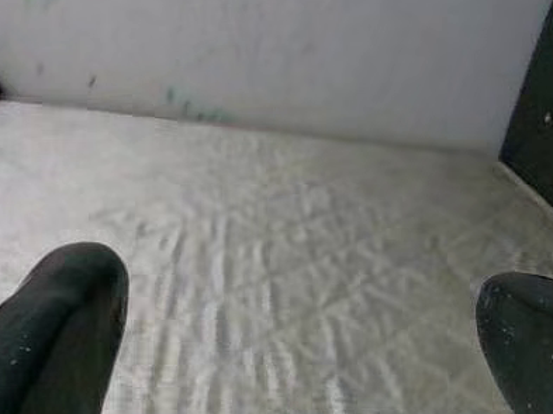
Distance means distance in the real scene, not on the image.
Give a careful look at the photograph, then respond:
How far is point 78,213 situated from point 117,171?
185 mm

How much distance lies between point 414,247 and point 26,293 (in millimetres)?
942

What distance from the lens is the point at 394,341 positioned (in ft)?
2.410

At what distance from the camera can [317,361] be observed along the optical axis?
26.61 inches

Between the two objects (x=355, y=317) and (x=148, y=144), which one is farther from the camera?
(x=148, y=144)

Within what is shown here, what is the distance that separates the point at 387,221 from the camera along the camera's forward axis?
41.59 inches

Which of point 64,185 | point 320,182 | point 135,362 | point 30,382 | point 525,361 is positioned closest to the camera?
point 30,382

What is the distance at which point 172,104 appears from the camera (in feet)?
4.620

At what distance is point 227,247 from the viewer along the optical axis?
88.6cm

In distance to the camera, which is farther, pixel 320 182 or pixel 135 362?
pixel 320 182

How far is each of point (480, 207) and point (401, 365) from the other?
0.586m

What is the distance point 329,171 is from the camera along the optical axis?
124.1 centimetres

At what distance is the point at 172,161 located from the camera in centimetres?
116.5

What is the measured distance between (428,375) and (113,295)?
65.6 cm

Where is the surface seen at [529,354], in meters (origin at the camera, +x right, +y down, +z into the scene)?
(0.039, 0.023, 0.087)

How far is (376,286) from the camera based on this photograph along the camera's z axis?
849mm

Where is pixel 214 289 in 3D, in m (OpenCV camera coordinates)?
(-0.085, 0.113, 0.778)

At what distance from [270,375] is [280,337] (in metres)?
0.071

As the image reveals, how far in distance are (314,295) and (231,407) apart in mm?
253

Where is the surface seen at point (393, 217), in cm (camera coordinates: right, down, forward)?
(21.9, 2.1, 107.8)

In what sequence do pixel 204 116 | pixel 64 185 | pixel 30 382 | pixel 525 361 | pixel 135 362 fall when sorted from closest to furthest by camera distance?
1. pixel 30 382
2. pixel 525 361
3. pixel 135 362
4. pixel 64 185
5. pixel 204 116

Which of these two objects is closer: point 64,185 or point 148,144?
point 64,185

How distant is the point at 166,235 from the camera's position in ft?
2.923
